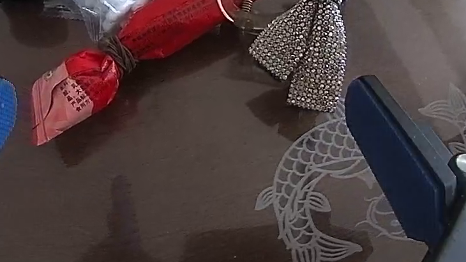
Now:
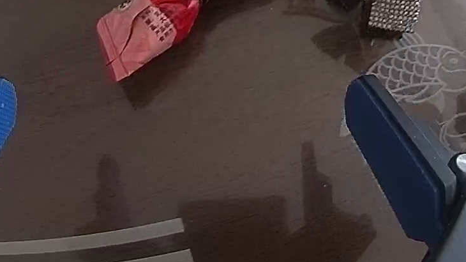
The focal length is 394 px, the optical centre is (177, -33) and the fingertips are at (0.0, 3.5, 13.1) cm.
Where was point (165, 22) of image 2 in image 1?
[81, 94]
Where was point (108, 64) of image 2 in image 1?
[34, 128]
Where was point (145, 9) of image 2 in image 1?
[63, 80]
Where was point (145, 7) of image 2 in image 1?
[64, 78]
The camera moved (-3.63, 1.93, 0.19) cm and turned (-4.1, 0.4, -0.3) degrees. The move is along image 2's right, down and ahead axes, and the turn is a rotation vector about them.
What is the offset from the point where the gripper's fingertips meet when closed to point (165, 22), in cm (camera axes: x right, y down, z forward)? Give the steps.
In image 1: (81, 94)
Lens distortion: small
With the camera's turn undone = (81, 94) rotated by (4.1, -0.4, 0.3) degrees = (79, 63)
Disparity in x = 79 - 165 = -86 px
Pixels from centre = 79 - 177 = -98 px
Depth = (focal length * move right - pixels from centre * move ahead) / disparity = (394 * (-3.63) - (-98) * 0.19) / (-86) = (-1430.22 - (-18.62)) / (-86) = -1411.6 / (-86) = 16.4 cm
Right of the camera = (x - centre x) * depth / focal length = (165 - 177) * 16.4 / 394 = -0.5 cm
Down from the camera = (y - centre y) * depth / focal length = (22 - (-33)) * 16.4 / 394 = 2.3 cm
From the fingertips = (right, down, depth) - fingertips = (-0.5, 2.3, 16.4) - (0.0, 3.5, 13.1) = (-0.5, -1.2, 3.3) cm
If I closed now, would that point be between the fingertips? no
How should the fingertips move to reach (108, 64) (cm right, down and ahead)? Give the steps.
In image 1: (34, 128)
Lens distortion: too large to triangulate
Depth ~ 15.8 cm
Right of the camera = (x - centre x) * depth / focal length = (108 - 177) * 15.8 / 394 = -2.8 cm
Down from the camera = (y - centre y) * depth / focal length = (64 - (-33)) * 15.8 / 394 = 3.9 cm
From the fingertips = (right, down, depth) - fingertips = (-2.8, 3.9, 15.8) - (0.0, 3.5, 13.1) = (-2.8, 0.4, 2.7) cm
If I closed now, would that point be between the fingertips? no
